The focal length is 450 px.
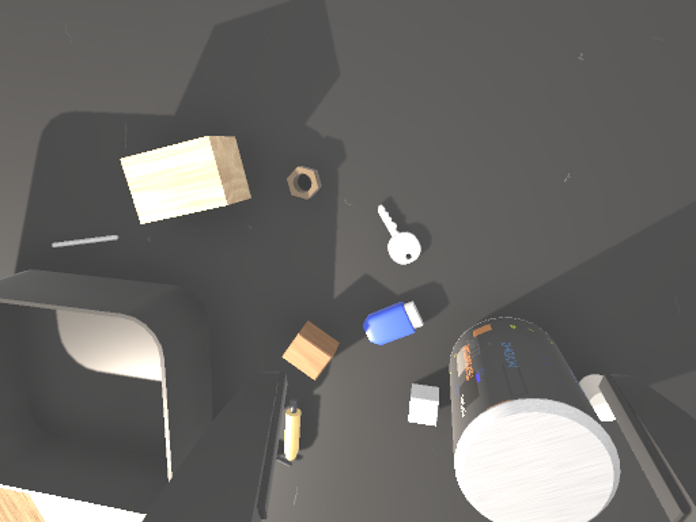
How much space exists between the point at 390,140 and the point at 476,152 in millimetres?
54

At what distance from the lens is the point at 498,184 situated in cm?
28.7

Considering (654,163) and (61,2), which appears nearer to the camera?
(654,163)

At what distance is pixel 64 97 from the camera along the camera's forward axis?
0.328 meters

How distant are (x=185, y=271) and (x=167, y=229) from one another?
34 mm

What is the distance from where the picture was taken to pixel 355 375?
13.39 inches

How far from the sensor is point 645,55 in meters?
0.255

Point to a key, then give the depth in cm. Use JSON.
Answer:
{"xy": [400, 241], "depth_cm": 30.4}

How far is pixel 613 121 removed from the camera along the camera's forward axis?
266 millimetres

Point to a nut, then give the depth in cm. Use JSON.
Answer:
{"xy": [295, 185], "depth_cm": 30.6}

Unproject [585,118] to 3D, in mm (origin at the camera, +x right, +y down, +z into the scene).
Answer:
(140, -84, 269)

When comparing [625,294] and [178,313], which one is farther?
[178,313]

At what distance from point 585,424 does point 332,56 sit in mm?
248

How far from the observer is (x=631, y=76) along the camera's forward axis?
10.20 inches

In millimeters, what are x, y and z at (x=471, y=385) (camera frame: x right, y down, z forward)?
(66, 67, 245)

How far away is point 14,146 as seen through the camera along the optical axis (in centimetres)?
34.6

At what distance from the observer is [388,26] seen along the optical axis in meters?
0.276

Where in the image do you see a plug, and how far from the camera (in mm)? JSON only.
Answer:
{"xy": [392, 322], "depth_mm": 312}

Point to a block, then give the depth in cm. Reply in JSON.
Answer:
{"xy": [311, 350], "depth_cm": 31.4}

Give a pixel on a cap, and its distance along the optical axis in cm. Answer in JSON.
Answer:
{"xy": [596, 397], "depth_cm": 28.6}

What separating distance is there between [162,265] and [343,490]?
0.753 ft

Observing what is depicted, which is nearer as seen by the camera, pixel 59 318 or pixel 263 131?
pixel 263 131

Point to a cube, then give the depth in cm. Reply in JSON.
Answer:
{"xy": [424, 404], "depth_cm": 31.4}
